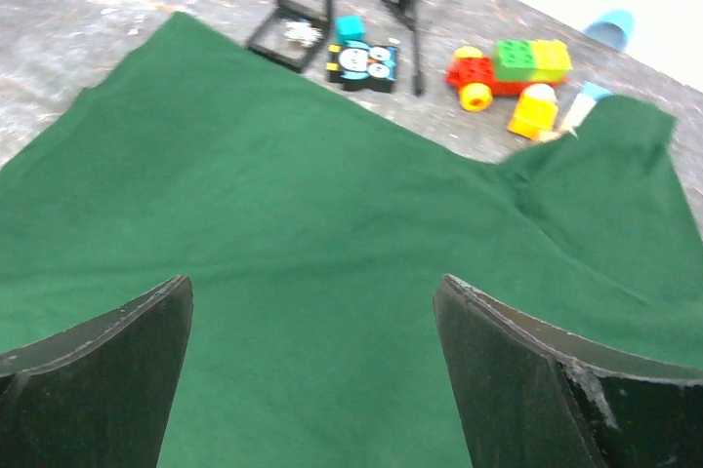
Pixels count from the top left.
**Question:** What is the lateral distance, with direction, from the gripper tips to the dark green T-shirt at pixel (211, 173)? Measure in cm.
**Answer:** Left by 9.6 centimeters

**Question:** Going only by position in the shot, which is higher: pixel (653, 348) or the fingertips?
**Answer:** The fingertips

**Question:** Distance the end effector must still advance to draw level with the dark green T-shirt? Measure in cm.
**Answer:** 21.0 centimeters

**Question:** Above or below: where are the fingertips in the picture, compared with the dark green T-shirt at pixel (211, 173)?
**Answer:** Below

